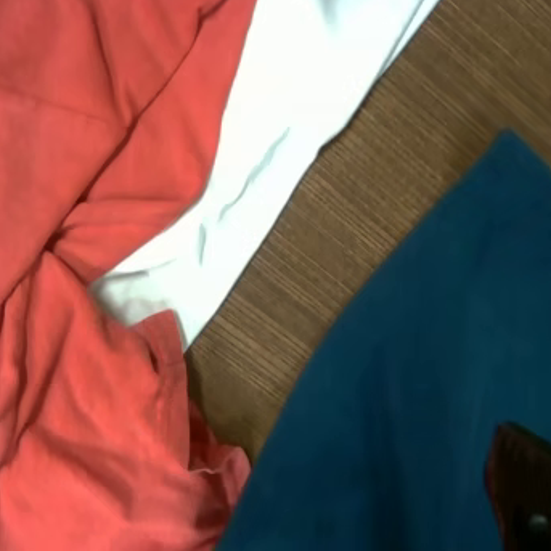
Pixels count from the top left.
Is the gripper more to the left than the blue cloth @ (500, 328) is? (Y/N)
Y
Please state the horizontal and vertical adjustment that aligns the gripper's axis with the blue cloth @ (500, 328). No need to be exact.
It's 13 centimeters right and 7 centimeters down.
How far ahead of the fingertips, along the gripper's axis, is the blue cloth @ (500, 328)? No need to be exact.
Around 15 centimeters forward.
